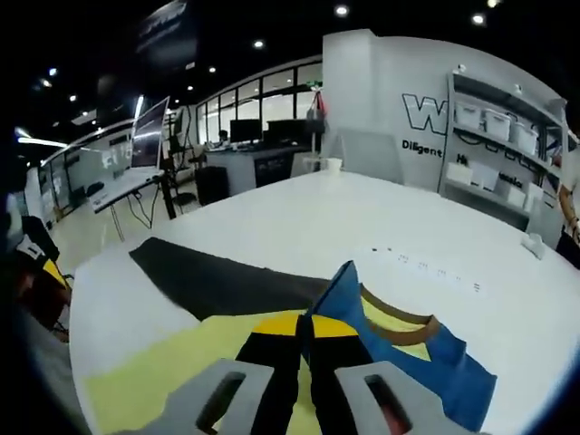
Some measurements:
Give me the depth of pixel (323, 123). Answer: 2.23 m
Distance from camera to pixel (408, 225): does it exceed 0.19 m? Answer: yes
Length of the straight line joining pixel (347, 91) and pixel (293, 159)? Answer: 1.18 m
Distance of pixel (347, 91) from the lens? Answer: 1.94 m
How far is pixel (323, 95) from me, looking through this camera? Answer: 2.14 m
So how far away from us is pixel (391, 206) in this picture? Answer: 0.55 m
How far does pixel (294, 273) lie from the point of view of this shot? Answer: 0.30 m
